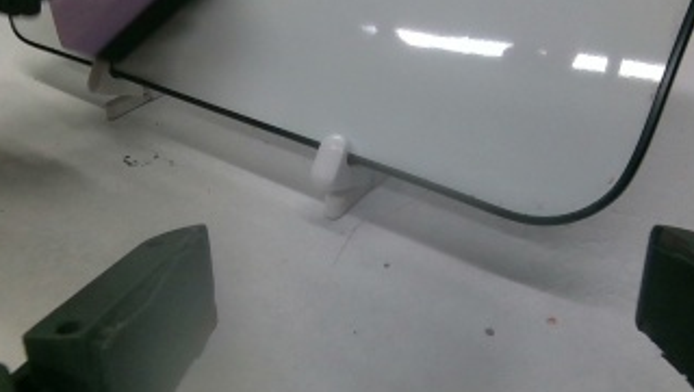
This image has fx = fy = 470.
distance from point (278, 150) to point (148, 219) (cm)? About 7.0 centimeters.
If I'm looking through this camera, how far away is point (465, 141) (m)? Estimated at 0.167 meters.
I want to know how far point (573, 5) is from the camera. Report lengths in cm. 15.0 centimeters or so.
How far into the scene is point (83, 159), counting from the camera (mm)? About 263 millimeters from the camera.
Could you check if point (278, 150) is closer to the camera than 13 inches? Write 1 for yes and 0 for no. 1
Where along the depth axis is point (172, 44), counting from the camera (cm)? The depth is 25.1 centimeters.
